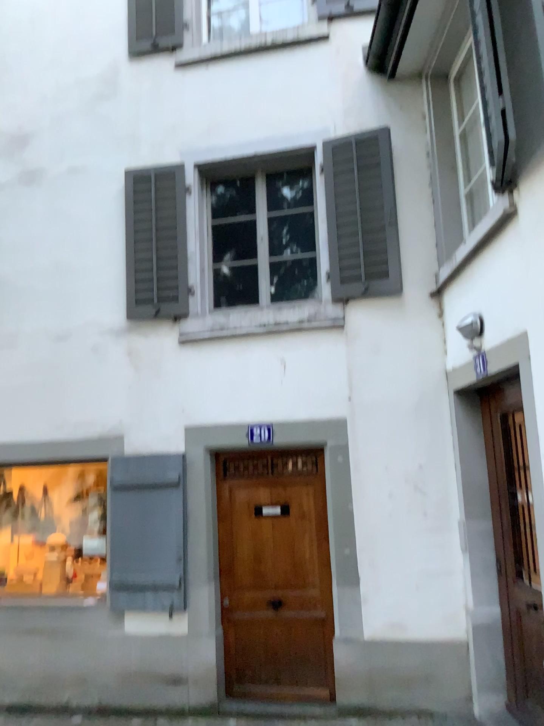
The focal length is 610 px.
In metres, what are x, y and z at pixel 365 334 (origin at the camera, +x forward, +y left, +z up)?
(4.78, -0.75, 0.16)

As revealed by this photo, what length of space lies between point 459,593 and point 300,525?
4.20 ft

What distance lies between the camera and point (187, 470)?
4.99 m

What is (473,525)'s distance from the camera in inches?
173

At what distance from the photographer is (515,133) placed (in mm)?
3072

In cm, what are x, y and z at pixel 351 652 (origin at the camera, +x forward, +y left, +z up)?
(450, -60, -220)

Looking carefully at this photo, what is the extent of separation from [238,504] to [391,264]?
231 cm

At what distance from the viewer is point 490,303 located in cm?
365

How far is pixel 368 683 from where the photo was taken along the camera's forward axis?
4.39m

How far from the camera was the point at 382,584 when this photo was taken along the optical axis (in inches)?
177

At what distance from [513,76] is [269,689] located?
4.45 metres

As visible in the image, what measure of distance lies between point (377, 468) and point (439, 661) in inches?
54.7

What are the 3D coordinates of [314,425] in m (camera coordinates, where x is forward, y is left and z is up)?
(4.82, -0.35, -0.56)

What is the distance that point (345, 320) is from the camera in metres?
4.84

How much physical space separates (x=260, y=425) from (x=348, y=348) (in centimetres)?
93

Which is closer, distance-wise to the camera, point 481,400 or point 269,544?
point 481,400

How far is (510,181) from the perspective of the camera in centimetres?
318

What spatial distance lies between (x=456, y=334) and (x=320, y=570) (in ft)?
6.90

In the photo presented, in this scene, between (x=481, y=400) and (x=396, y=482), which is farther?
(x=396, y=482)

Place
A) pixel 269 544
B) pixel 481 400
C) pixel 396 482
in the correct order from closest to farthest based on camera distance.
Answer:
pixel 481 400 → pixel 396 482 → pixel 269 544

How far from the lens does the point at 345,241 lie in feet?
16.1

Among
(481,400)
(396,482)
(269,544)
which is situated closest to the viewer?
(481,400)

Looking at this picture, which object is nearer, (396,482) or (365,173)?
(396,482)
